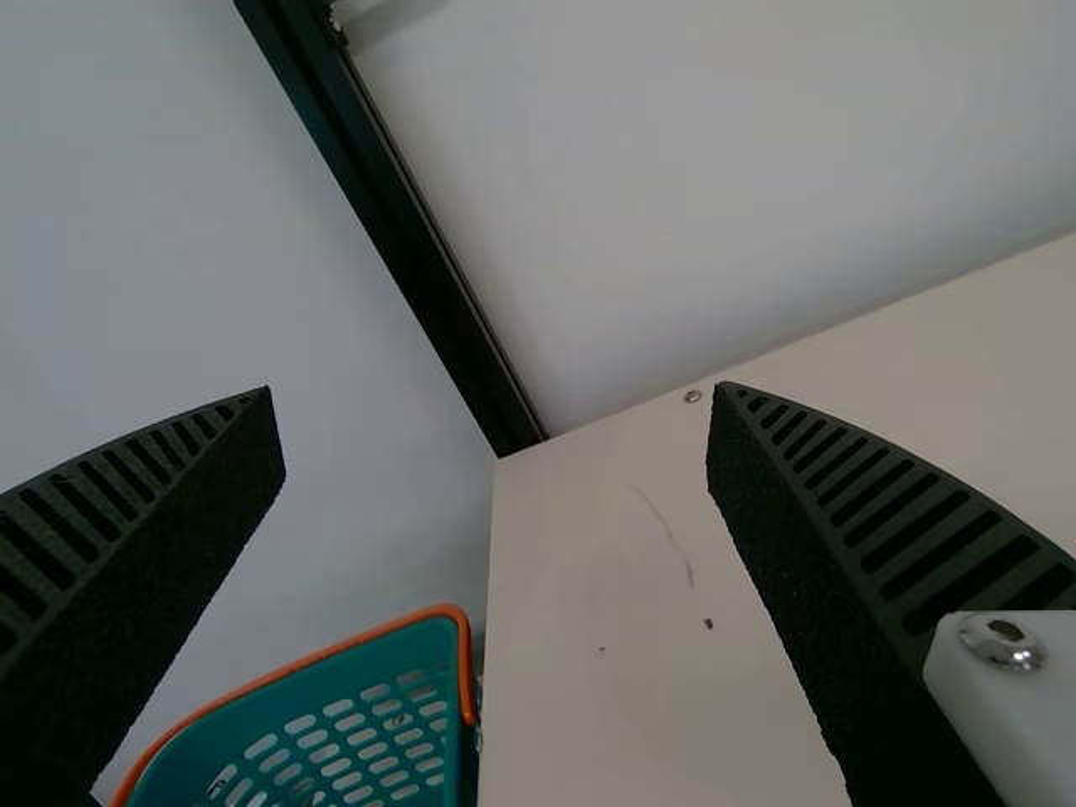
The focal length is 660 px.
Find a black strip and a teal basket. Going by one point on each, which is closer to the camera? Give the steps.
Black strip: pixel (293, 32), depth ≈ 41.5 cm
Teal basket: pixel (363, 727), depth ≈ 53.9 cm
Depths: 41.5 < 53.9
Closer to the camera: black strip
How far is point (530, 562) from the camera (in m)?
0.43
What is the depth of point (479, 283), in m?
0.53
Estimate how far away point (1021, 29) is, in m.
0.46
